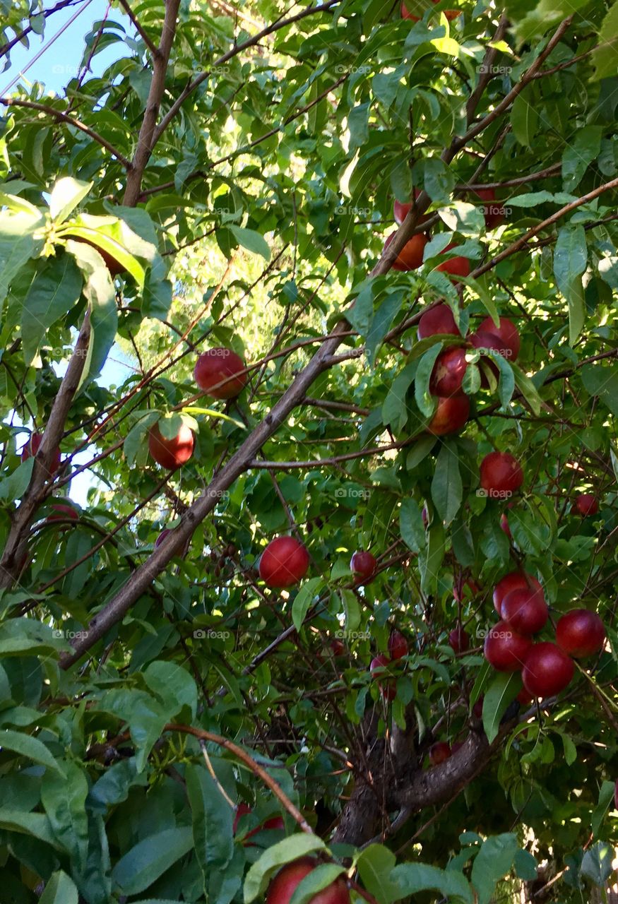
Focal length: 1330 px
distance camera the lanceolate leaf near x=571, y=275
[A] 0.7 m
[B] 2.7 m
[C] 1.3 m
C
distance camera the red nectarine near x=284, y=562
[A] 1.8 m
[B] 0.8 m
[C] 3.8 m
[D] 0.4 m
A
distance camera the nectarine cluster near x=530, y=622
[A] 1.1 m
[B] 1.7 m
B
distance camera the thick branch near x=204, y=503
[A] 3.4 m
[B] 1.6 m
B
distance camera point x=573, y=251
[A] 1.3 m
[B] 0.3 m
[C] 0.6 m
A
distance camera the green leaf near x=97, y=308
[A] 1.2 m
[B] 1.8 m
A
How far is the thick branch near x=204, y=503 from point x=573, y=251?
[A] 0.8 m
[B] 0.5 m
B
